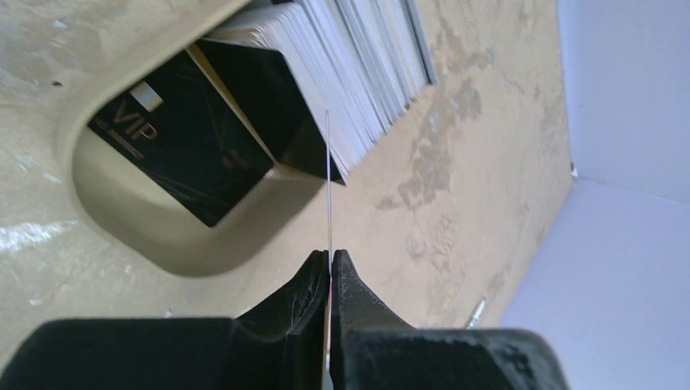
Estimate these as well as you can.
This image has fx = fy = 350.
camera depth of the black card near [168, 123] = 7 inches
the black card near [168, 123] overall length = 3 inches
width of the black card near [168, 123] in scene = 2 inches
